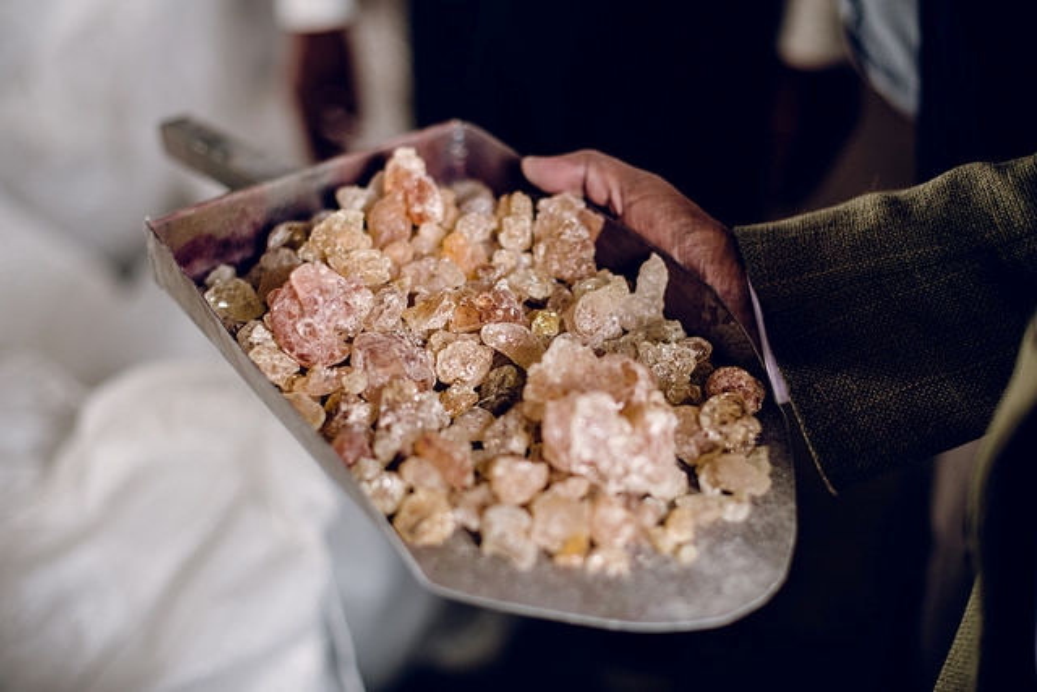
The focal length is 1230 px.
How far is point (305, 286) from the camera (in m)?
0.568
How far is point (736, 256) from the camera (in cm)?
60.7
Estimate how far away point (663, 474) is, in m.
0.523
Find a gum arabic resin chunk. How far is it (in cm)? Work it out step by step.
Pixel: (318, 313)
Edge pixels: (285, 352), (350, 279)
Span in the image = sqrt((350 - 285)^2 + (352 - 279)^2) = 98 px
Physical span: about 4.5 cm
Depth = focal length * physical span / span in the image = 1230 * 4.5 / 98 = 56.5 cm
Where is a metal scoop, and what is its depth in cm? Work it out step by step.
Pixel: (457, 561)
Edge pixels: (166, 133), (759, 605)
Span in the image = sqrt((759 - 166)^2 + (605 - 133)^2) = 758 px
Physical span: about 33.3 cm
Depth = focal length * physical span / span in the image = 1230 * 33.3 / 758 = 54.0 cm
